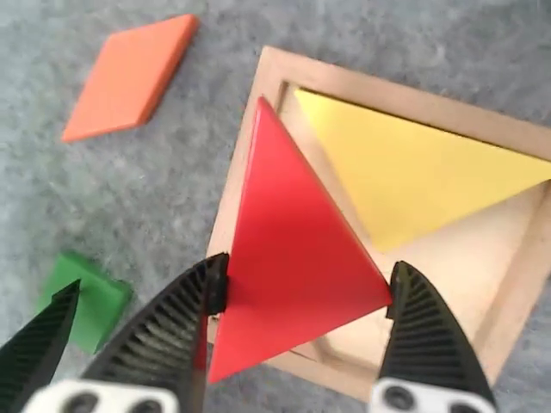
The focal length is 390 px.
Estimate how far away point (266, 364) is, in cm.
17.8
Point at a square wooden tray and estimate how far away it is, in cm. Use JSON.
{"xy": [371, 85], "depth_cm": 14.5}
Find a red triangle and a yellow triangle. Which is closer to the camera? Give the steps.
Red triangle: pixel (289, 257), depth ≈ 11.2 cm
Yellow triangle: pixel (405, 172), depth ≈ 14.3 cm
Depths: 11.2 < 14.3
Answer: red triangle
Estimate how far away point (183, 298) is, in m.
0.10
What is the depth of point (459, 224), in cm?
15.0
